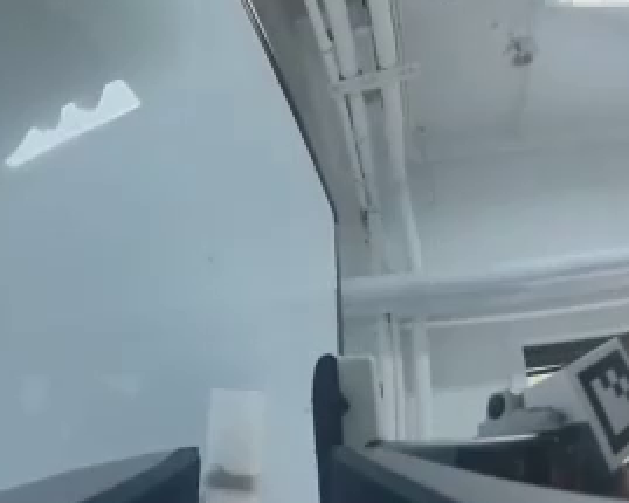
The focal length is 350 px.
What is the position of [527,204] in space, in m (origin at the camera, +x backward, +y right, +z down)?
(-2.414, 1.550, -0.352)

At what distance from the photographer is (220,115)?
226 millimetres

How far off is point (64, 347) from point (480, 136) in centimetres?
314.8

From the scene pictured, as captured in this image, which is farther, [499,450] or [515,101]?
[515,101]

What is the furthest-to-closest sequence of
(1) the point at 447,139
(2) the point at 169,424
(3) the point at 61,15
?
(1) the point at 447,139 → (2) the point at 169,424 → (3) the point at 61,15

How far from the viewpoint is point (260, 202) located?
0.928ft

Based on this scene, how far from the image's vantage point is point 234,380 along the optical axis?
0.199 meters

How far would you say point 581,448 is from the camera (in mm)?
156

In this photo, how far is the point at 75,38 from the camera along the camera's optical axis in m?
0.103

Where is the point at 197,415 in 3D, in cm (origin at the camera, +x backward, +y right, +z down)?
(-15.3, -5.6, 7.9)

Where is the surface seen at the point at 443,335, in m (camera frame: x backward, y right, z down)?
(-2.243, 0.853, 0.544)

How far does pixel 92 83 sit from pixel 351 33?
159.1cm

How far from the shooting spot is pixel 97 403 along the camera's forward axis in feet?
0.315

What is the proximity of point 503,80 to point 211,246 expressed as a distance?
9.167 feet

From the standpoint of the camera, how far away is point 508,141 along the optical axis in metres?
2.694

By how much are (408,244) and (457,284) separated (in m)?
0.378

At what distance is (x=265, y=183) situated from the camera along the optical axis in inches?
12.00

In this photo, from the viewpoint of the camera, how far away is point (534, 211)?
2.381 metres

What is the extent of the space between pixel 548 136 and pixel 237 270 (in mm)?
3324

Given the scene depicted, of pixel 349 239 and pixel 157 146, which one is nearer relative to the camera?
pixel 157 146

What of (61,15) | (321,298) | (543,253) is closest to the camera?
(61,15)

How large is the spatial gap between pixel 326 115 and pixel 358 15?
3.123ft

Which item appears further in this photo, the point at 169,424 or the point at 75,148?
the point at 169,424
